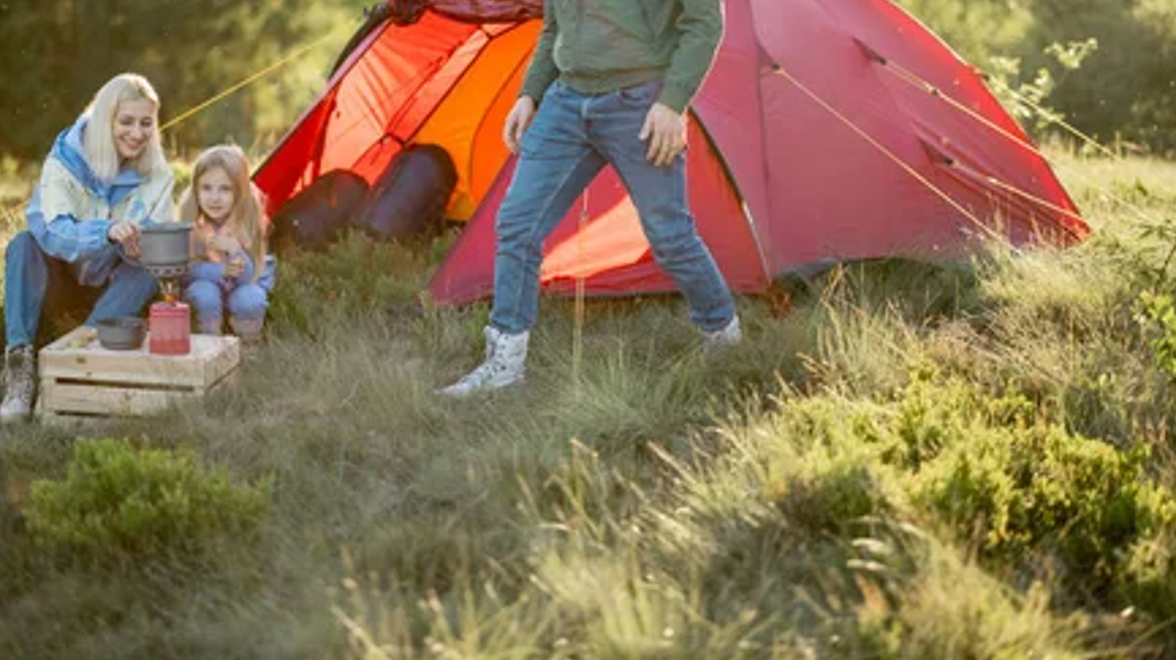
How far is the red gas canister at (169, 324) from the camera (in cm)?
423.8
